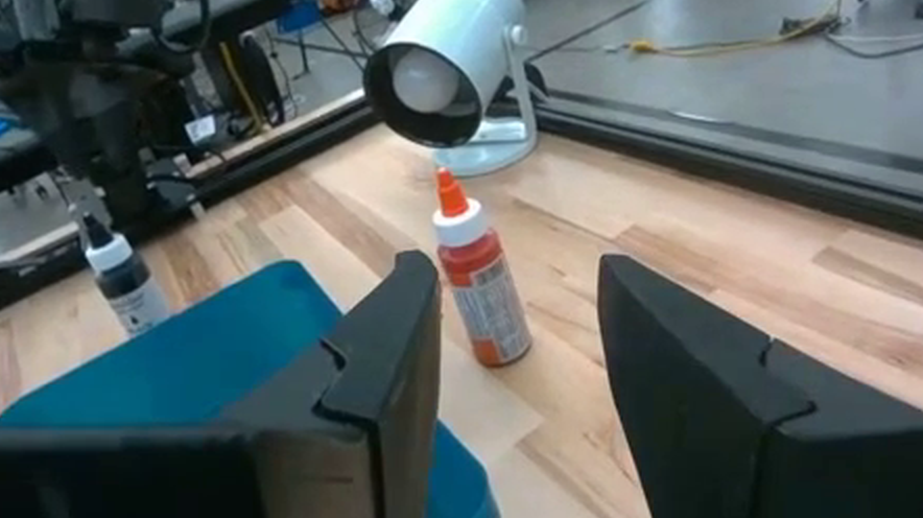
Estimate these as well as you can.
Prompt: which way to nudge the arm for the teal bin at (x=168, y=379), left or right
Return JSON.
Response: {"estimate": "left"}

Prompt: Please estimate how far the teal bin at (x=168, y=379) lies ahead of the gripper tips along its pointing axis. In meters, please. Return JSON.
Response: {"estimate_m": 0.251}

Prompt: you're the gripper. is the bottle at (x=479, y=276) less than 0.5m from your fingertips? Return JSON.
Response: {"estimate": true}

